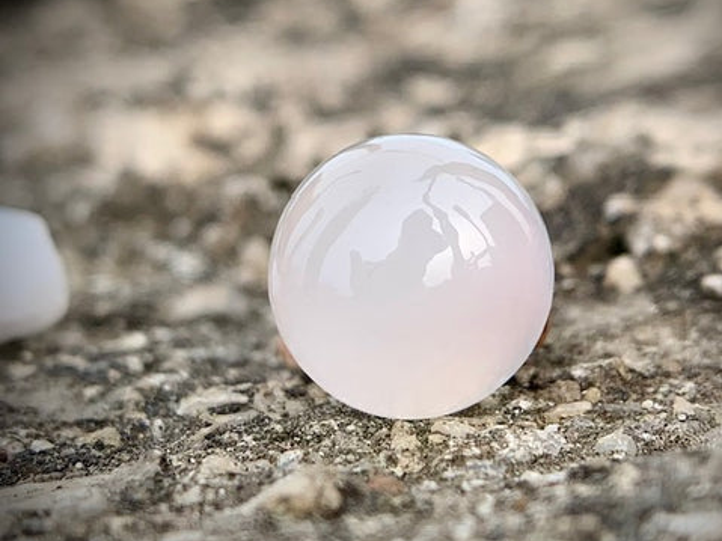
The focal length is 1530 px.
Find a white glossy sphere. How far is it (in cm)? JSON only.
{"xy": [410, 276], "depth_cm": 8.2}
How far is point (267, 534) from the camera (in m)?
0.081
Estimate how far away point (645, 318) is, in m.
0.098
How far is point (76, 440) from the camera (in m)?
0.090
